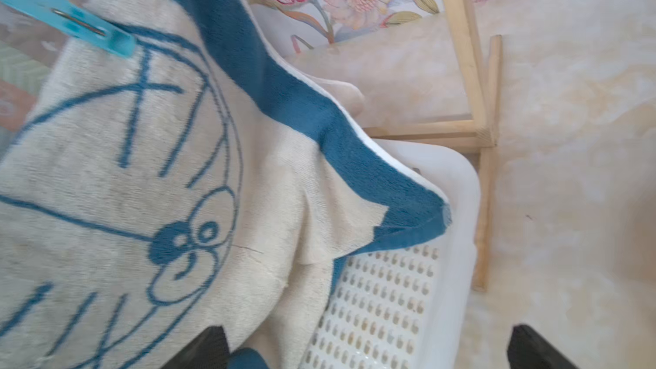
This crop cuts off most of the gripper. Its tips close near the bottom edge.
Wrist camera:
TCP line-up move for the teal clothespin at [83, 20] - 15.0 cm left; 8.9 cm up
axial distance tip to the teal clothespin at [83, 20] - 10.8 cm
